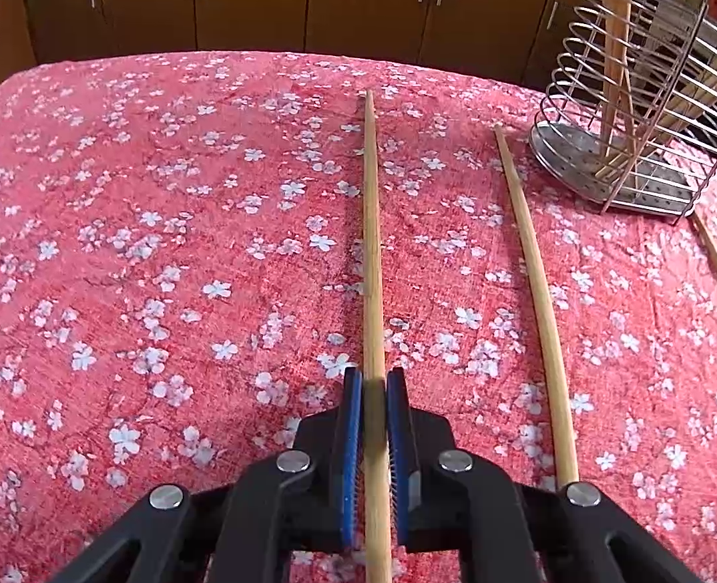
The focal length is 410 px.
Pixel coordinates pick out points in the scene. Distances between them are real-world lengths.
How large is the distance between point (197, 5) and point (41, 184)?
1.256 m

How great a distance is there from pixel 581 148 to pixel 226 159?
0.214 metres

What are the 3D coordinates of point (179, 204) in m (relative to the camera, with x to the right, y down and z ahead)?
(-0.083, -0.040, 0.174)

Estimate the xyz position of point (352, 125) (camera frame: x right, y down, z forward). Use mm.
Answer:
(-4, -98, 229)

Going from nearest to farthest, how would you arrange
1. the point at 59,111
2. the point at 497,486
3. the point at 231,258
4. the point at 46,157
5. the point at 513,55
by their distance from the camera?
the point at 497,486
the point at 231,258
the point at 46,157
the point at 59,111
the point at 513,55

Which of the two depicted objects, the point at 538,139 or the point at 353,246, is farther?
the point at 538,139

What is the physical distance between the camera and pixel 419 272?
164mm

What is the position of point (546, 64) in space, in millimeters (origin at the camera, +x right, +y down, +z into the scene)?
(647, -785, 1163)

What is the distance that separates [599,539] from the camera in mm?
51

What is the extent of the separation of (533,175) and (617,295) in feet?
0.296

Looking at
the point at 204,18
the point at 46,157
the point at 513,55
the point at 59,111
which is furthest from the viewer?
the point at 513,55

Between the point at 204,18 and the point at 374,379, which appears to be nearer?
the point at 374,379

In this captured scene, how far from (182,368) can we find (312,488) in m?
0.075

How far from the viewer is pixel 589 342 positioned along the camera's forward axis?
151 millimetres

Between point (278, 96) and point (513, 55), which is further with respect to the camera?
point (513, 55)

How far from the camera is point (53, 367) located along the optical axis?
0.118 metres

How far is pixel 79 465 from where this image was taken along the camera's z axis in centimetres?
10.1

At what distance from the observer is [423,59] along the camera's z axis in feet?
3.939

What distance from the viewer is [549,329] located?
5.80 inches

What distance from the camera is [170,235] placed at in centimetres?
16.2

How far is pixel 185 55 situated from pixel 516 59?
4.129ft

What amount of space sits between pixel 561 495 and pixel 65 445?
141 mm

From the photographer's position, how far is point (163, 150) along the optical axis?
19.9cm
